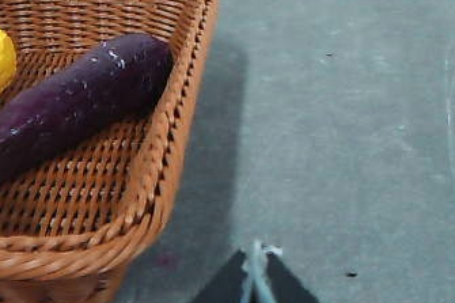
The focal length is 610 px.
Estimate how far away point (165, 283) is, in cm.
28.4
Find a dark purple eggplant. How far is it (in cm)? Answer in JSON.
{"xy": [116, 82], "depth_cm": 34.9}
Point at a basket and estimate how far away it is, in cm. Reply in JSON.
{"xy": [69, 224], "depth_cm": 29.8}
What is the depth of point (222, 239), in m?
0.310
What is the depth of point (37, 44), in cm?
44.3
